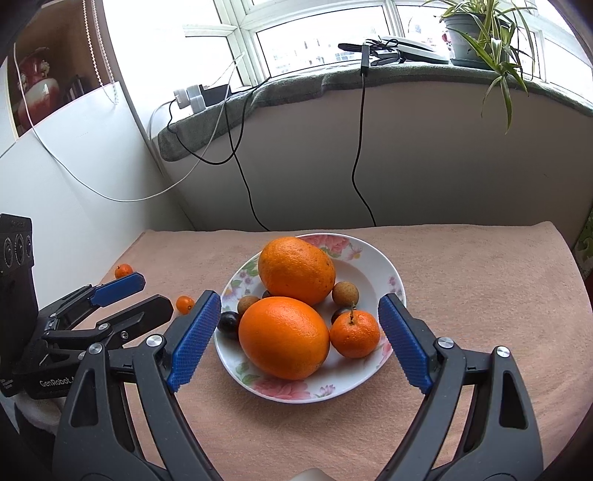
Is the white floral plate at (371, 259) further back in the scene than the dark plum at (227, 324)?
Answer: yes
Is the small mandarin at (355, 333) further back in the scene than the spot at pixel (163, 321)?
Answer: yes
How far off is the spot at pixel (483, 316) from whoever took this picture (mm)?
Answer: 152 mm
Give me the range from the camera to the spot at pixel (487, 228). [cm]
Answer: 22.2 cm
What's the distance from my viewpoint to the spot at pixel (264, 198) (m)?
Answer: 0.477 m
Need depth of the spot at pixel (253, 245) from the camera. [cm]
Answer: 32.5 cm
